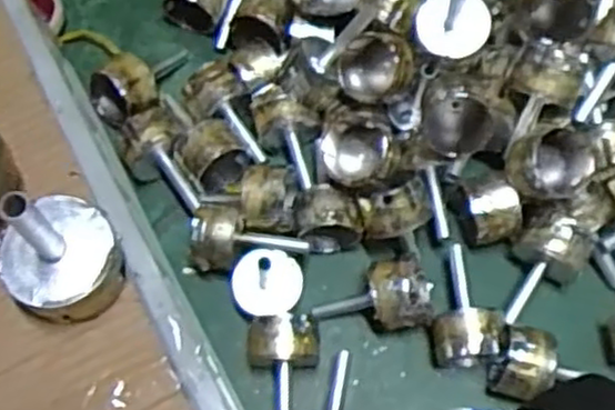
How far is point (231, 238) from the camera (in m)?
0.709
